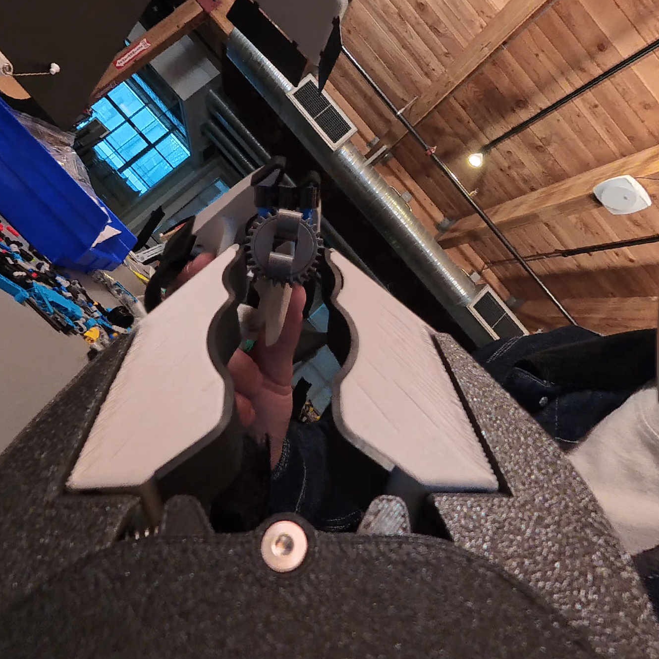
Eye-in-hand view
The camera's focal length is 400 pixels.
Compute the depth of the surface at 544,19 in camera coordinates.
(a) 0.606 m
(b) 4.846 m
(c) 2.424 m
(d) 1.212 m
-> c
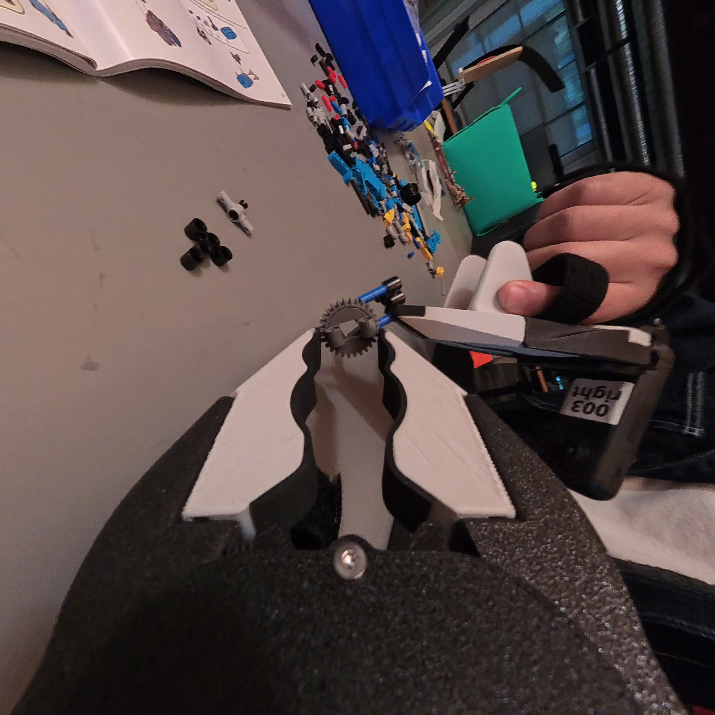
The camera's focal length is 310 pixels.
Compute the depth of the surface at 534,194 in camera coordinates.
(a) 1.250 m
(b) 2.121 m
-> a
